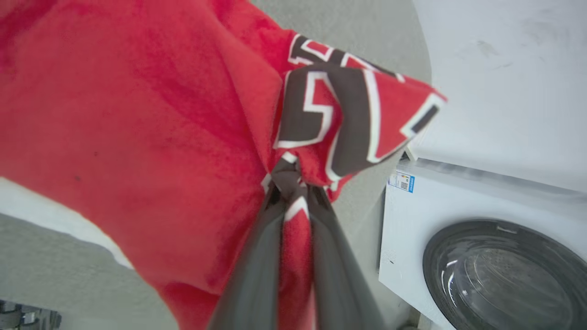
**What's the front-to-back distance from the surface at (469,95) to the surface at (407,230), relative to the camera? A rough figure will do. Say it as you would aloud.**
twenty-six centimetres

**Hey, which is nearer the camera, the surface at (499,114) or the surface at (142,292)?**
the surface at (142,292)

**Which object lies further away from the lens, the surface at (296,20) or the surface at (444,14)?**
the surface at (444,14)

